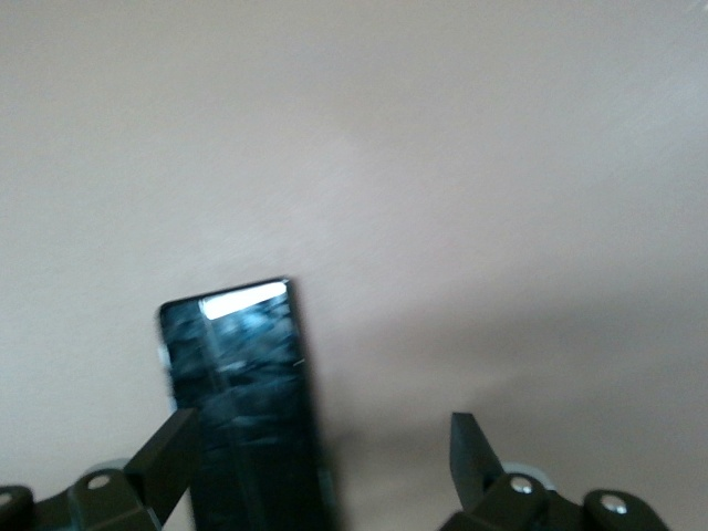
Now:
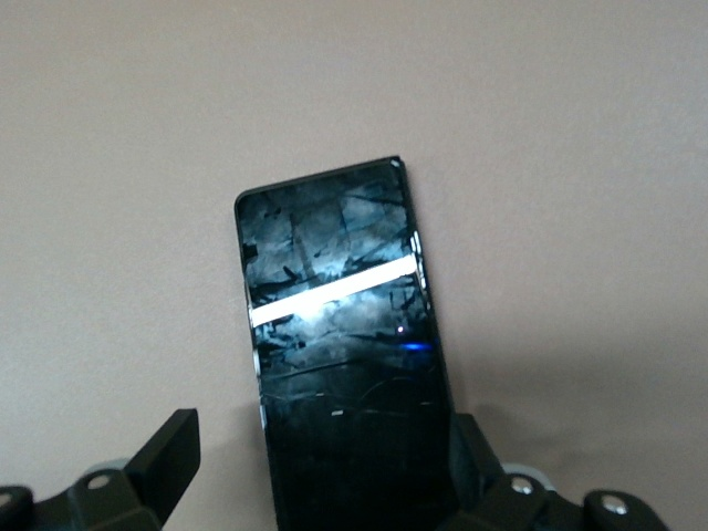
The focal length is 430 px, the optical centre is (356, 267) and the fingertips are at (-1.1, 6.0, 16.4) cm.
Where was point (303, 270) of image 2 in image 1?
[212, 369]
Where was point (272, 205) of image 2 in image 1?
[188, 315]
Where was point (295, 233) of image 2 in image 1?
[206, 339]
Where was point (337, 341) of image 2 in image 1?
[239, 424]
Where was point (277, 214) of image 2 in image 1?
[191, 322]
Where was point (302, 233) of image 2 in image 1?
[211, 339]
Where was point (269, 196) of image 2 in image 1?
[185, 307]
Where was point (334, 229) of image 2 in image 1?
[235, 336]
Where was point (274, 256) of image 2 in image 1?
[190, 357]
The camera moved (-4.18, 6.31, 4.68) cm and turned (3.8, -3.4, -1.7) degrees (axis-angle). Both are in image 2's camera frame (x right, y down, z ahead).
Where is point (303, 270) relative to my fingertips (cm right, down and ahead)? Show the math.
Match in image 1: (212, 369)
Lens distortion: small
With the camera's turn undone = (212, 369) rotated by (-3.8, 3.4, 1.7) degrees = (234, 394)
Disparity in y = 394 - 270 = 124 px
Pixels from centre = 394 - 267 = 127 px
Depth = (focal length * move down - pixels from centre * move ahead) / disparity = (430 * 6.31 - 127 * 4.68) / 124 = (2713.3 - 594.36) / 124 = 2118.94 / 124 = 17.1 cm
Right of the camera = (x - centre x) * depth / focal length = (303 - 356) * 17.1 / 430 = -2.1 cm
Down from the camera = (y - centre y) * depth / focal length = (270 - 267) * 17.1 / 430 = 0.1 cm
Offset = (right, down, depth) - fingertips = (-2.1, 0.1, 17.1) - (-1.1, 6.0, 16.4) = (-1.0, -5.9, 0.7) cm
Is that point where the fingertips would close? no
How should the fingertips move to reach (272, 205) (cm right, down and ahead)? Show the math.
Match in image 1: (188, 315)
Lens distortion: small
With the camera's turn undone = (188, 315) rotated by (-3.8, 3.4, 1.7) degrees = (214, 338)
Disparity in y = 338 - 205 = 133 px
Pixels from centre = 338 - 267 = 71 px
Depth = (focal length * move down - pixels from centre * move ahead) / disparity = (430 * 6.31 - 71 * 4.68) / 133 = (2713.3 - 332.28) / 133 = 2381.02 / 133 = 17.9 cm
Right of the camera = (x - centre x) * depth / focal length = (272 - 356) * 17.9 / 430 = -3.5 cm
Down from the camera = (y - centre y) * depth / focal length = (205 - 267) * 17.9 / 430 = -2.6 cm
Offset = (right, down, depth) - fingertips = (-3.5, -2.6, 17.9) - (-1.1, 6.0, 16.4) = (-2.4, -8.6, 1.5) cm
Is that point where the fingertips would close? no
